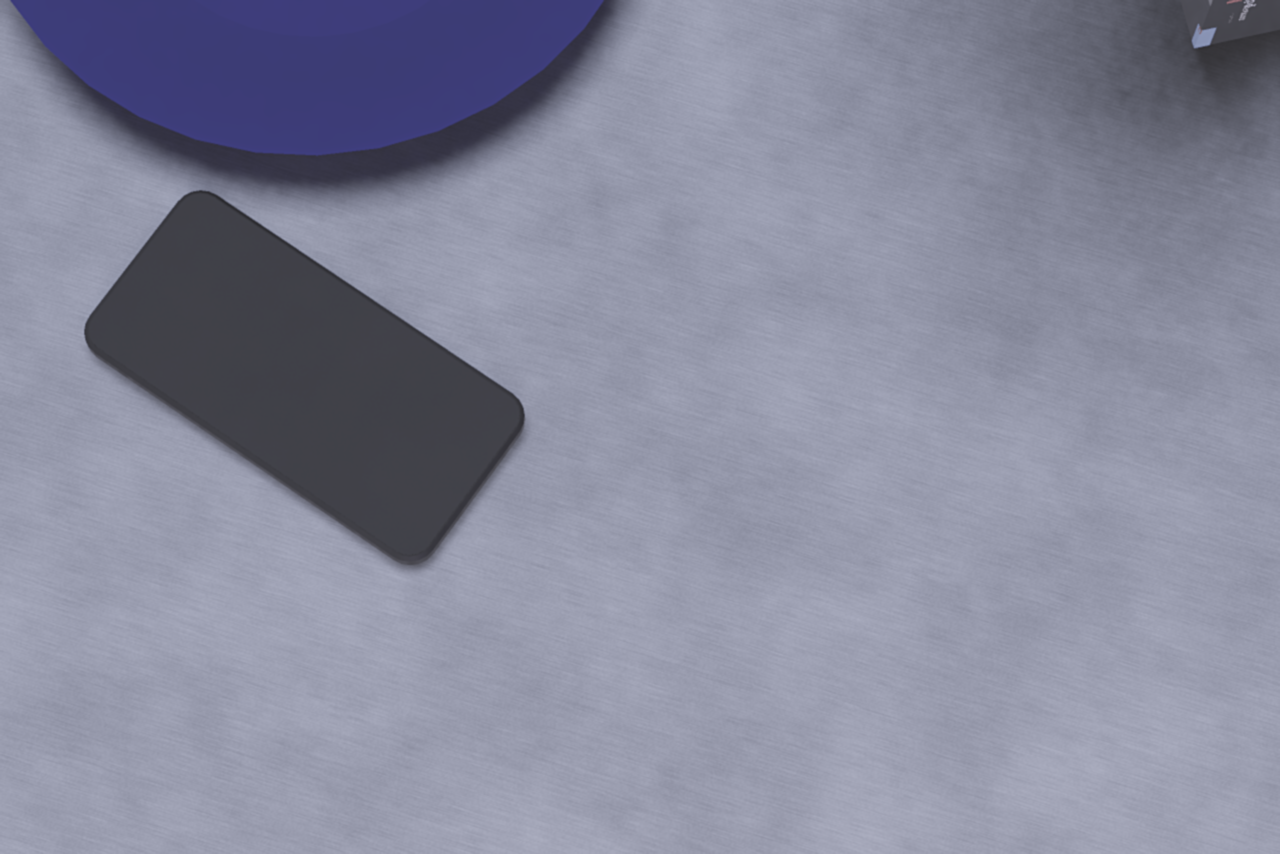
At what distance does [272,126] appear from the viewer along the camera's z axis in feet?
4.65

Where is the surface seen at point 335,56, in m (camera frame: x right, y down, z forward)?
(-0.113, -0.137, 1.439)

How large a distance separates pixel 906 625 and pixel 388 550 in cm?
18.7

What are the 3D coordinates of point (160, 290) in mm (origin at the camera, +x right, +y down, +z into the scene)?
(-174, -50, 1412)

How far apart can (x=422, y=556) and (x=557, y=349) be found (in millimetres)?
93

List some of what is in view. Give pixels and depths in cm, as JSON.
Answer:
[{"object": "phone", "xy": [305, 376], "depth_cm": 140.4}]

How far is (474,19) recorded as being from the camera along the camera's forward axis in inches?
56.73

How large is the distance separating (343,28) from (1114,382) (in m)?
0.31

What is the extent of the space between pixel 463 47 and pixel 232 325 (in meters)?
0.14

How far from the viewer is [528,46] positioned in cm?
142.6

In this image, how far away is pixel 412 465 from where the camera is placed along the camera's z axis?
139.5cm

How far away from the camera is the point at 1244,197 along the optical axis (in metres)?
1.43

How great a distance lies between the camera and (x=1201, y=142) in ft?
4.72

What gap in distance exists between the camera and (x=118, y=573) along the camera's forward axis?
139.1 cm

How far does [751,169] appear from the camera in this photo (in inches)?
56.52
